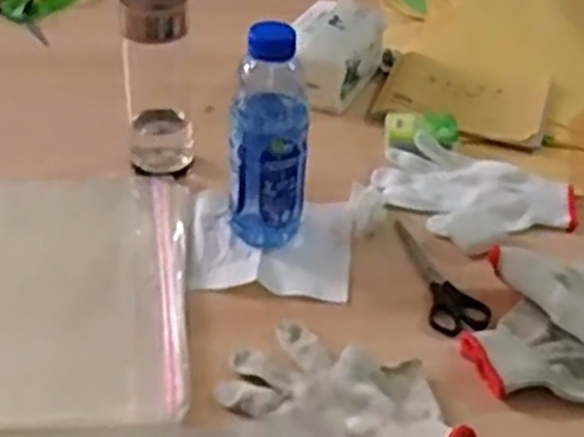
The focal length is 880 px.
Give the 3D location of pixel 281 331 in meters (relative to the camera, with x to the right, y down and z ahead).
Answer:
(-0.008, 0.092, 0.719)

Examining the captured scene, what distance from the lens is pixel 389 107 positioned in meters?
0.971

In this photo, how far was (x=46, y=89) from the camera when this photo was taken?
100.6 cm

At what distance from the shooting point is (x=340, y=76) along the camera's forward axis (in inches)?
38.53

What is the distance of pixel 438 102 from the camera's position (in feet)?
3.280

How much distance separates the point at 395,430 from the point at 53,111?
55.5 cm

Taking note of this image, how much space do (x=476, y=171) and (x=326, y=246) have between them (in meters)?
0.190

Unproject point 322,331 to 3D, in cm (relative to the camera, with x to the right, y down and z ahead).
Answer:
(2.5, 9.3, 72.3)

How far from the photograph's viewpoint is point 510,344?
0.714 meters

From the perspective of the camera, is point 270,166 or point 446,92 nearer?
point 270,166

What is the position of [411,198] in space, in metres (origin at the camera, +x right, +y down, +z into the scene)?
(0.117, -0.020, 0.874)

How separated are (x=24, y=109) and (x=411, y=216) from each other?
1.459 feet

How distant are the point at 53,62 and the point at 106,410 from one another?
54.6cm

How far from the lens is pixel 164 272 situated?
763 mm

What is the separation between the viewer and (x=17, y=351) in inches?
27.05

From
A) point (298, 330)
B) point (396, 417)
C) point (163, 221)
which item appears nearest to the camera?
point (396, 417)

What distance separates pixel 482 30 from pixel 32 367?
2.355ft

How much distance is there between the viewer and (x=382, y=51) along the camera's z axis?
3.529 ft

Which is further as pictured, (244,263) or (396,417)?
(244,263)

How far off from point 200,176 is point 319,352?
278 mm

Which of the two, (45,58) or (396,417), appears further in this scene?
(45,58)

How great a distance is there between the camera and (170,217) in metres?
0.827

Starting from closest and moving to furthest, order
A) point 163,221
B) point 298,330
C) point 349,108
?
point 298,330
point 163,221
point 349,108
